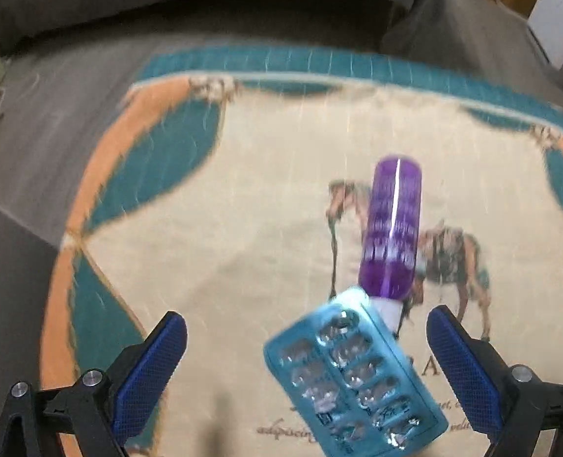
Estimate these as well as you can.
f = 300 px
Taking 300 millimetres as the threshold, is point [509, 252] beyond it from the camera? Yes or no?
No
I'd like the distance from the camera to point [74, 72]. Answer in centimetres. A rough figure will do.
Approx. 68 centimetres
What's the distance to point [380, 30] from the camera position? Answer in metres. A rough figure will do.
Approx. 0.66 metres
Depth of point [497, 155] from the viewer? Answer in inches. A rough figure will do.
Approx. 8 inches
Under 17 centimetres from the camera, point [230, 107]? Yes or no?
No
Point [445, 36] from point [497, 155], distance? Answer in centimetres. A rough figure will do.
Approx. 74 centimetres
